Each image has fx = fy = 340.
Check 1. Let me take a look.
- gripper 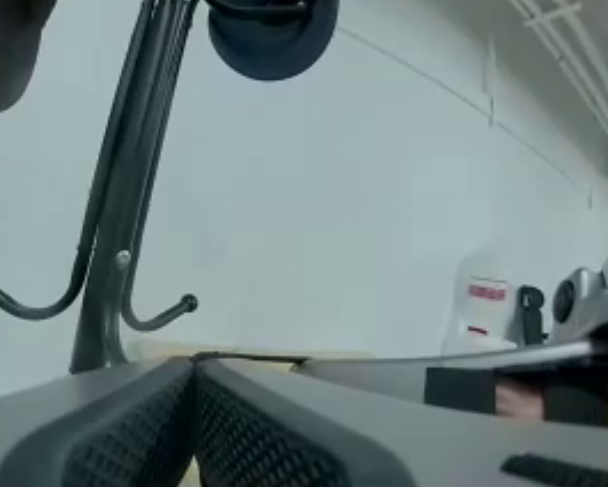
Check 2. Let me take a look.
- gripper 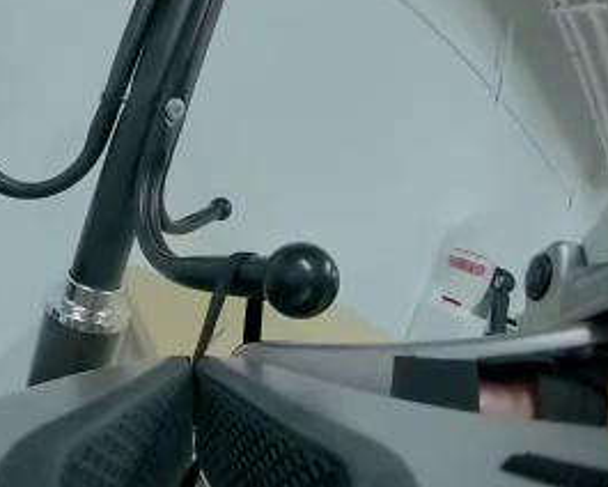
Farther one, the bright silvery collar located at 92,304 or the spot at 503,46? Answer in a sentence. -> I think the spot at 503,46.
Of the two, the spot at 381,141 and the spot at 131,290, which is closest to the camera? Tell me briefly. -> The spot at 131,290, by the look of it.
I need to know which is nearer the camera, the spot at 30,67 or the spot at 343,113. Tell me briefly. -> The spot at 30,67.
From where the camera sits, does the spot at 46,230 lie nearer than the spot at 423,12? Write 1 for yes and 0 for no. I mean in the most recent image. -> 1
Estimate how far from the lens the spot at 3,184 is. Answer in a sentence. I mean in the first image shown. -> Its depth is about 0.78 meters.
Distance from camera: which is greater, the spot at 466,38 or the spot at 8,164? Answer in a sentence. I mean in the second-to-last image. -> The spot at 466,38 is further away.
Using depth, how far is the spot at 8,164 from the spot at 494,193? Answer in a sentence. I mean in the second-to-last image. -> It comes to 2.72 meters.
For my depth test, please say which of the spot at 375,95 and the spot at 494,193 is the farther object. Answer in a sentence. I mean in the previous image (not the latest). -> The spot at 494,193 is the more distant one.
